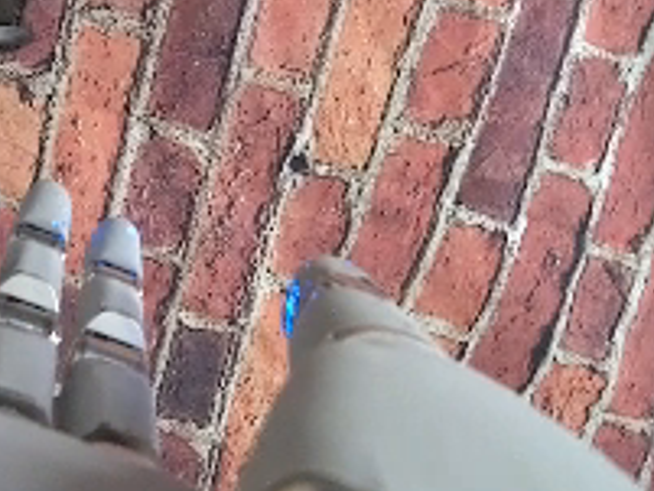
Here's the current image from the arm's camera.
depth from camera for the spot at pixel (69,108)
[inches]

22.1 inches

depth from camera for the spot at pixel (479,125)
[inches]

26.9 inches

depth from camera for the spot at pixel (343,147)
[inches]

25.6 inches

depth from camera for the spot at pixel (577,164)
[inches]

28.7 inches

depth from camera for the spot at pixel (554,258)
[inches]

29.2 inches

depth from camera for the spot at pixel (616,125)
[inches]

29.0 inches

